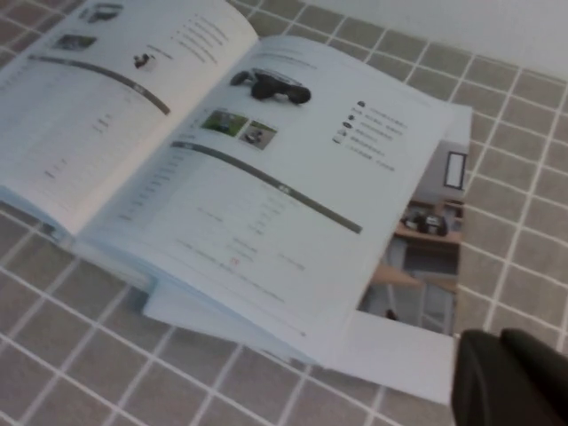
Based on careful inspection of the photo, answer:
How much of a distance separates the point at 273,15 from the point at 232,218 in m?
0.31

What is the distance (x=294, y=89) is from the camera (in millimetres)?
497

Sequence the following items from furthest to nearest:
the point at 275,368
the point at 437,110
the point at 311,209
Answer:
the point at 437,110, the point at 311,209, the point at 275,368

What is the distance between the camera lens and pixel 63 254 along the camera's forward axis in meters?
0.41

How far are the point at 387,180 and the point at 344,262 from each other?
9.3 cm

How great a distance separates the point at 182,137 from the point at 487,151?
0.27 m

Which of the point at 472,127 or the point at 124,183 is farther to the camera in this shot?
the point at 472,127

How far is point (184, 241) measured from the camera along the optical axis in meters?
0.39

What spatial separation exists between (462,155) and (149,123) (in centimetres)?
27.7

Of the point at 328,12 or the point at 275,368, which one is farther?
the point at 328,12

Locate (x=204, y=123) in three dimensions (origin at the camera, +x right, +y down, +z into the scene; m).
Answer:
(-0.067, -0.088, 0.467)

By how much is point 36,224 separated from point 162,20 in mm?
241

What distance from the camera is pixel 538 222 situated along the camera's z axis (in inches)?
17.46

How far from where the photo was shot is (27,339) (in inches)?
14.67

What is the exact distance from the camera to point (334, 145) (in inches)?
18.31

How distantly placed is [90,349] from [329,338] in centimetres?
16.4

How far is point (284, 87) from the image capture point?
498mm

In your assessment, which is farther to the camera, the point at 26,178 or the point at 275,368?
the point at 26,178

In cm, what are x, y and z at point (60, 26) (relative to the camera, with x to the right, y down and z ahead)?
(-23.0, -20.7, 56.4)

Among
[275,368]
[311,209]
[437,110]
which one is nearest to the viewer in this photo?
[275,368]

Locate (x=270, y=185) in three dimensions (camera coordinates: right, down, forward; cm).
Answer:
(-1.0, -3.1, 43.0)

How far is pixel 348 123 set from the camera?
1.582 ft

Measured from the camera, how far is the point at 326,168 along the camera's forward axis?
0.45m
